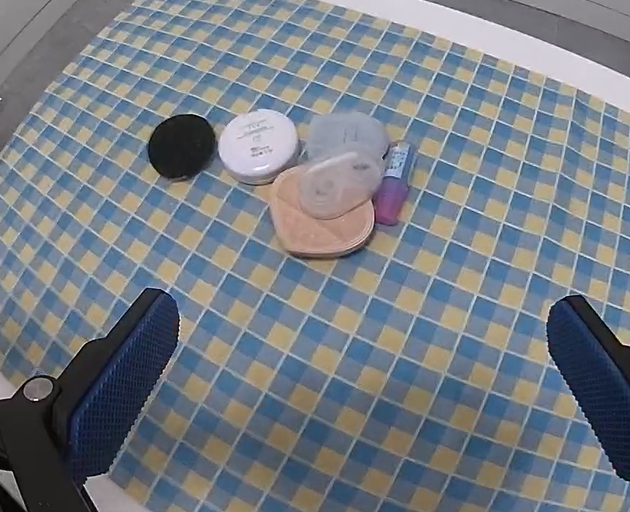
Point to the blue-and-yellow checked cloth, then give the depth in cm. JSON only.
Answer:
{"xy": [430, 349], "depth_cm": 25.4}

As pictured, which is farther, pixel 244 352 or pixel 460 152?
pixel 460 152

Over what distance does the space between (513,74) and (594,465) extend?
1.006 feet

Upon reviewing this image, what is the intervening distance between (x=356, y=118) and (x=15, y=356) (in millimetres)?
311

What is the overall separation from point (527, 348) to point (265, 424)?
162 mm

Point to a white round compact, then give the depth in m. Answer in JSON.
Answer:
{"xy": [258, 148], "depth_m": 0.295}

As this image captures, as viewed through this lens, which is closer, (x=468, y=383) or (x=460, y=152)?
(x=468, y=383)

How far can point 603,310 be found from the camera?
24.7 centimetres

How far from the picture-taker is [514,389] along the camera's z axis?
23.9 centimetres

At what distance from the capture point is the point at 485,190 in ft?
0.94

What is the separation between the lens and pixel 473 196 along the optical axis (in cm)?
28.6

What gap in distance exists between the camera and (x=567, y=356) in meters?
0.09

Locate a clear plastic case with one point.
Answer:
(340, 183)

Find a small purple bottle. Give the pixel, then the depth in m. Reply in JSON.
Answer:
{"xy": [394, 193], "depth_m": 0.275}

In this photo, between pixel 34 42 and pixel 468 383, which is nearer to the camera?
pixel 468 383

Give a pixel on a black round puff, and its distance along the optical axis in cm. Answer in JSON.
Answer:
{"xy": [182, 146], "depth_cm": 30.9}

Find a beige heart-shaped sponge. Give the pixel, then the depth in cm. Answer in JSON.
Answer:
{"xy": [318, 230], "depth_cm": 27.0}

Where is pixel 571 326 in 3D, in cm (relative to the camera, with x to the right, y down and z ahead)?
(5.9, 1.9, 9.1)

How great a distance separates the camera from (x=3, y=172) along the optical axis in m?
0.33

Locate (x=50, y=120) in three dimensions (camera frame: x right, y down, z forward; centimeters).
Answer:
(-25.0, -11.1, 34.6)

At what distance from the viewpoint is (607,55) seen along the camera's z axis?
88.4 cm

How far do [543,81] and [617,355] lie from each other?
0.32 metres

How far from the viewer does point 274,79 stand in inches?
13.31
